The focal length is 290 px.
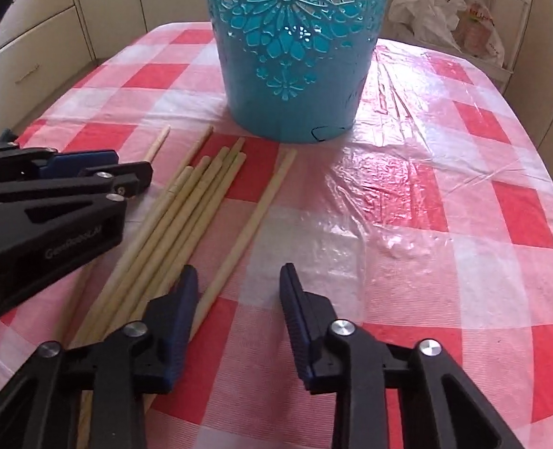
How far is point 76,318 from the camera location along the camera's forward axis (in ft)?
0.369

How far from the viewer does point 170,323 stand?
0.260ft

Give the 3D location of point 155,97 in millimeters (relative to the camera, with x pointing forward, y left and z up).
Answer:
(224, 105, 111)

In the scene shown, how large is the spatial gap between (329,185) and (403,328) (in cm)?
9.2

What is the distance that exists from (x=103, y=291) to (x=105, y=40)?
57.46 inches

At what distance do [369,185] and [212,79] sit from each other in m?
0.175

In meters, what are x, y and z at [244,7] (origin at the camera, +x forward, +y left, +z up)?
(0.120, 0.013, 0.110)

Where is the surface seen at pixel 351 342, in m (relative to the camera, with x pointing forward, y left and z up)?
(0.069, -0.020, -0.030)

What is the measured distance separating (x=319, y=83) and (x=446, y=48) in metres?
0.731

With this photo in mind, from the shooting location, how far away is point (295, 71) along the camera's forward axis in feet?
0.485

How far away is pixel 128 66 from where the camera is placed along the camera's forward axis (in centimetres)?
26.7

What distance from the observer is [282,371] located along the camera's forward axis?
11.0 centimetres

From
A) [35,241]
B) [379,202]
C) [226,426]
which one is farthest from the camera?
[379,202]

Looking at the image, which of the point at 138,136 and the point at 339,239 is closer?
the point at 339,239

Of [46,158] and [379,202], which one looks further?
[379,202]

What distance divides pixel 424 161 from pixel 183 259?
6.72 inches

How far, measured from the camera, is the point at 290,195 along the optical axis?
16.6 centimetres

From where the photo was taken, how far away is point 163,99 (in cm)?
22.3

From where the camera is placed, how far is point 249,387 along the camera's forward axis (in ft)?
0.345

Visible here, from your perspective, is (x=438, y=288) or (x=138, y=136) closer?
(x=438, y=288)

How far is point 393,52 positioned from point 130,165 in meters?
0.336

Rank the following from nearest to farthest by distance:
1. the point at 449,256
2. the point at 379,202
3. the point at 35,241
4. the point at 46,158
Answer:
1. the point at 35,241
2. the point at 46,158
3. the point at 449,256
4. the point at 379,202

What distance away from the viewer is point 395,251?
146mm
